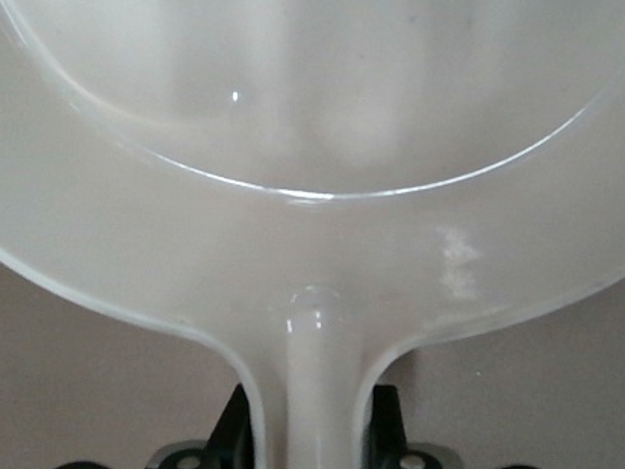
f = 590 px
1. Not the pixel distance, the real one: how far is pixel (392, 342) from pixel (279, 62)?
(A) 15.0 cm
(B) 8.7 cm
B
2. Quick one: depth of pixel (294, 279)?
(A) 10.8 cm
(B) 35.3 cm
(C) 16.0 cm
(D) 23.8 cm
C
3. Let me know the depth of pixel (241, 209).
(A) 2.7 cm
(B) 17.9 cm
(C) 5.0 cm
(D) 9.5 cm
B
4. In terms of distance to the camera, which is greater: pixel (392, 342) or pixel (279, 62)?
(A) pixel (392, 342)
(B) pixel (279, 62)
B
